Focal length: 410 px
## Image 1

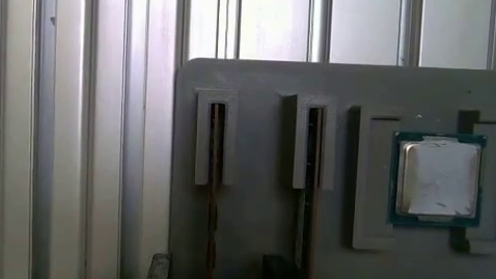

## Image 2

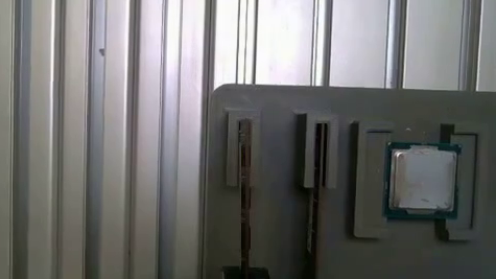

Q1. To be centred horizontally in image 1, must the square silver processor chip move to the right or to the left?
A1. Left

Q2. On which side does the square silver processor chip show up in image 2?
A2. Right

